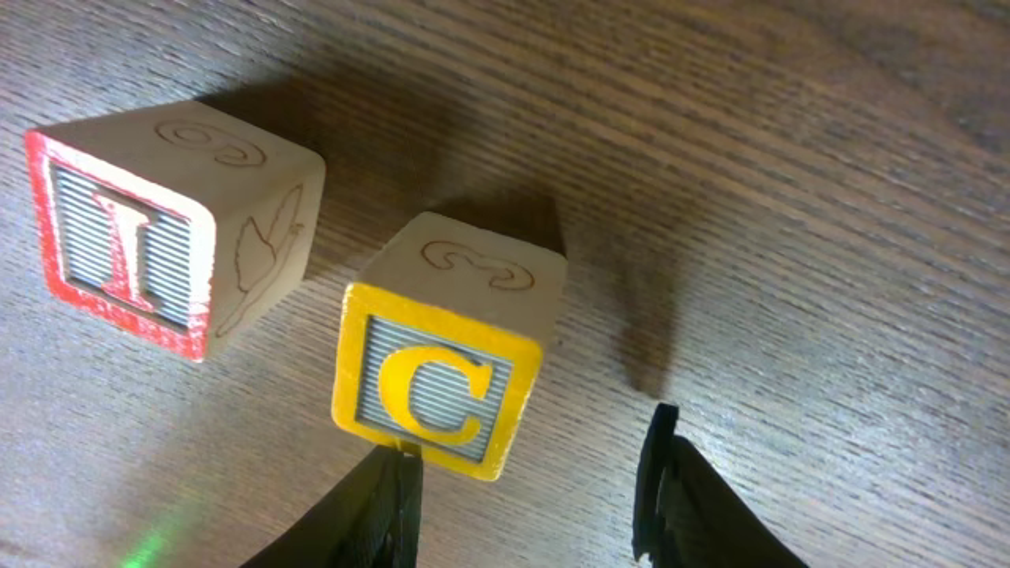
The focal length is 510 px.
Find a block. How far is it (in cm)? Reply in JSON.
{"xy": [177, 191], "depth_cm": 7.1}
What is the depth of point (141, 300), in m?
0.081
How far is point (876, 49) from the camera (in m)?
0.070
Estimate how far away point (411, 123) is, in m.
0.089
